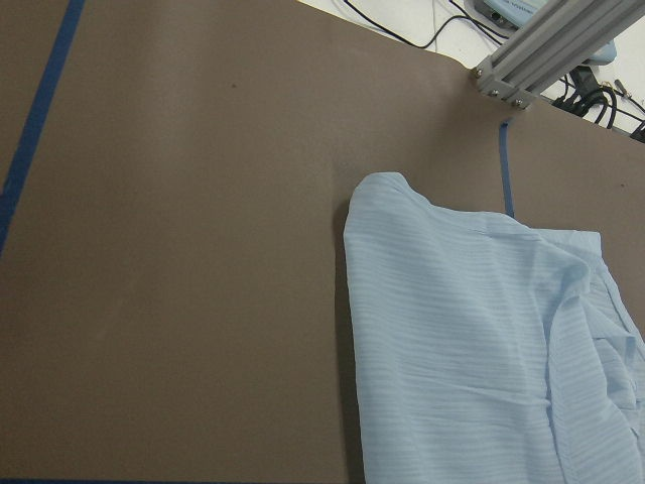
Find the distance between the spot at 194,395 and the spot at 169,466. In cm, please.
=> 3.9
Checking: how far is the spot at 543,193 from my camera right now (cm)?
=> 48.2
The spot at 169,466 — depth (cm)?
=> 26.3
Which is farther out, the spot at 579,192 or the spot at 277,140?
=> spot at 579,192
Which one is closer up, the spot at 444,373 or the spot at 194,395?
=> spot at 194,395
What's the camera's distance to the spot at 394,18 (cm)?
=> 64.9
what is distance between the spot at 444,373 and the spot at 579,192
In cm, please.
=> 28.8
